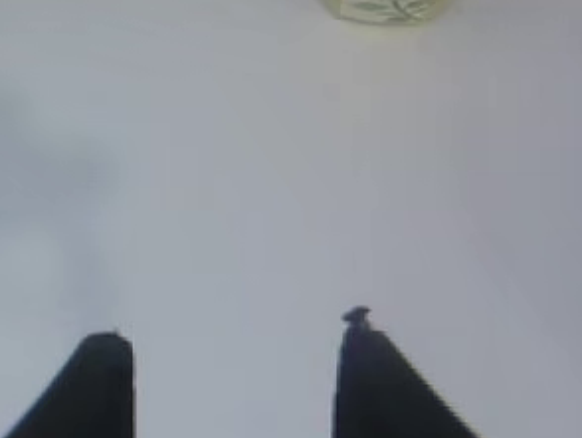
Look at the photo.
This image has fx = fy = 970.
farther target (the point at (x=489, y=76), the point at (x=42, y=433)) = point at (x=489, y=76)
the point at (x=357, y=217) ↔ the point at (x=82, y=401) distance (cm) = 35.3
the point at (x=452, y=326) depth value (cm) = 44.0
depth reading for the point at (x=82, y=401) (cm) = 9.8
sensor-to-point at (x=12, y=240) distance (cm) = 44.1
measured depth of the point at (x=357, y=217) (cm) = 44.7
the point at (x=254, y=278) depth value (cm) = 44.1
